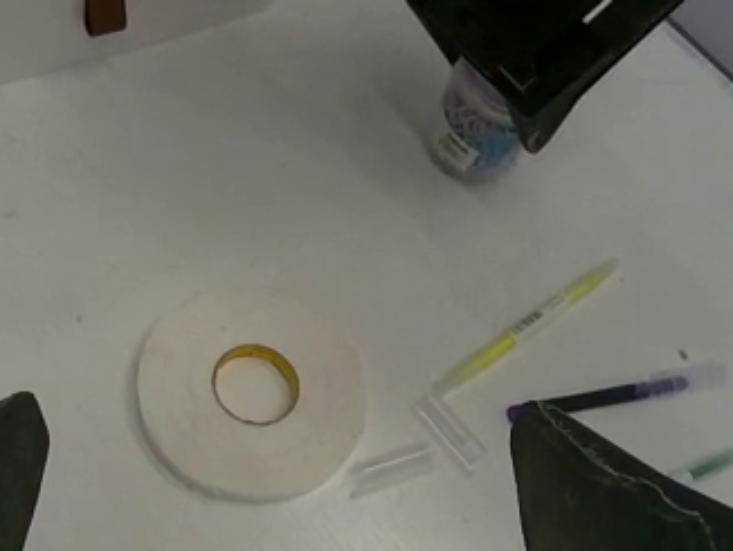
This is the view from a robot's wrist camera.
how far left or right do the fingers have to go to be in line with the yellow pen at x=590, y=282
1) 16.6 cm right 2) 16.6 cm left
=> 1
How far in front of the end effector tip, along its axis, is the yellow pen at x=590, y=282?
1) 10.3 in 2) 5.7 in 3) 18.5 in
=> 1
